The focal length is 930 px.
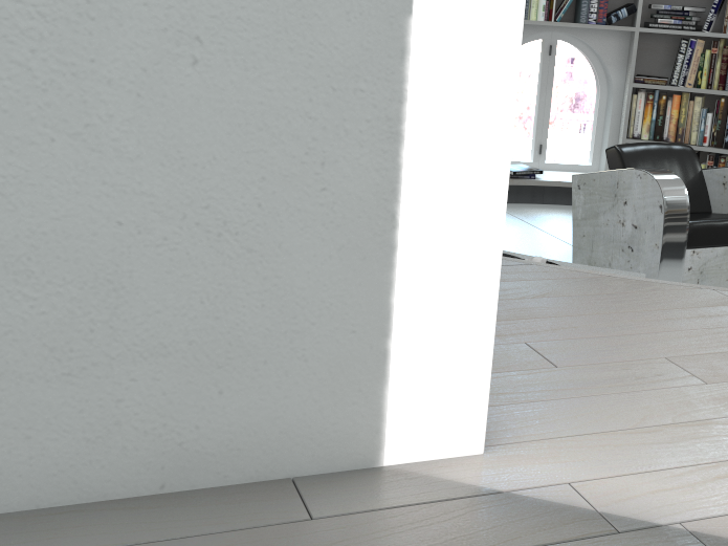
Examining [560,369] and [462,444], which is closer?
[462,444]

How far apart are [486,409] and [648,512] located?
0.27 meters

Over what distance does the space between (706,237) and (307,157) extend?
11.6 feet

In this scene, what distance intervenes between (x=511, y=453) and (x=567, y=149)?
33.1 metres

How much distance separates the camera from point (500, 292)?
2177 millimetres

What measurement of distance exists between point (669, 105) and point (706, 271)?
2.37 meters

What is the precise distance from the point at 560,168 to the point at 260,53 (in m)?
6.11

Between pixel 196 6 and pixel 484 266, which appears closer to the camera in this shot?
pixel 196 6

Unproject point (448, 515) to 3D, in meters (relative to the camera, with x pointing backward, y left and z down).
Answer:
(-1.23, -0.11, 0.32)

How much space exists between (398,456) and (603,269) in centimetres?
189

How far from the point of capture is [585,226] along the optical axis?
4684mm

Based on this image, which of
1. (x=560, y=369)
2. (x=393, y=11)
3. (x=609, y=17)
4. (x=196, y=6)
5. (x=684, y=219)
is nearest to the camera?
(x=196, y=6)

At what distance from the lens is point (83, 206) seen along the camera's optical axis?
111 centimetres

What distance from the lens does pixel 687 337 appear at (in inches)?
76.4

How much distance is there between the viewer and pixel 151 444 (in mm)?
1229

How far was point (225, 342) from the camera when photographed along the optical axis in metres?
1.22

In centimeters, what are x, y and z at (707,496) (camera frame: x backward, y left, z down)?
(-131, -49, 31)

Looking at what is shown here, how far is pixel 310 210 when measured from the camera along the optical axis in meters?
1.20

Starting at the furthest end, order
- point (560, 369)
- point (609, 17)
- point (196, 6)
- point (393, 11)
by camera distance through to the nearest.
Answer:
point (609, 17), point (560, 369), point (393, 11), point (196, 6)

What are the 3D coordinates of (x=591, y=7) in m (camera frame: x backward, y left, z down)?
(-6.23, -1.56, -1.82)

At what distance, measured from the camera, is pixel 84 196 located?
1.11m

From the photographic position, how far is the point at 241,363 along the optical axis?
1.23 metres

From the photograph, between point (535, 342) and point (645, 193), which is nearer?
point (535, 342)
